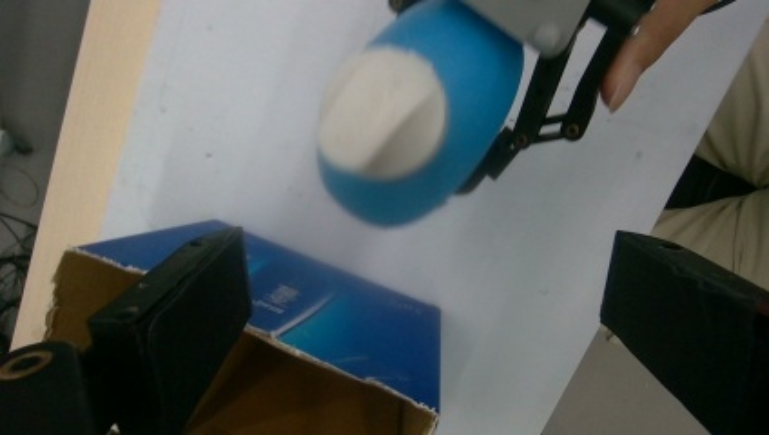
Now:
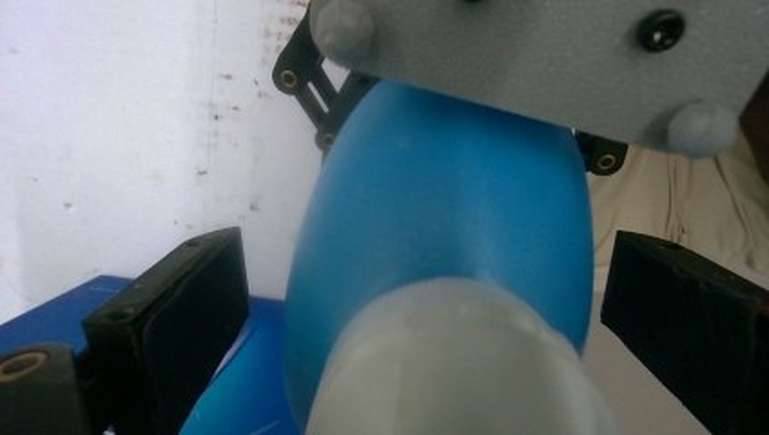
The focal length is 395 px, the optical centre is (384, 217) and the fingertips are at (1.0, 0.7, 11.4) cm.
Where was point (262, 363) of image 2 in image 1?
[345, 315]
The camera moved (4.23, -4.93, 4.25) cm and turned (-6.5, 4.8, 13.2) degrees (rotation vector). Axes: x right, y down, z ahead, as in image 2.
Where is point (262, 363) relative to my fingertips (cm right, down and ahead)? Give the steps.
In image 1: (345, 315)
Lens distortion: small
Corrected for the turn = (345, 315) rotated by (6.5, -4.8, -13.2) degrees = (331, 280)
Parallax in y = 280 - 363 = -83 px
Pixels from centre = 280 - 217 = 63 px
Depth = (focal length × move down - pixels from centre × move ahead) / parallax = (395 × (-4.93) - 63 × 4.25) / (-83) = (-1947.35 - 267.75) / (-83) = -2215.1 / (-83) = 26.7 cm
Right of the camera ≈ -8.4 cm
Down from the camera ≈ 9.9 cm
Offset = (right, down, depth) - fingertips = (-8.4, 9.9, 26.7) - (1.0, 0.7, 11.4) = (-9.4, 9.2, 15.3) cm
Between the fingers? no
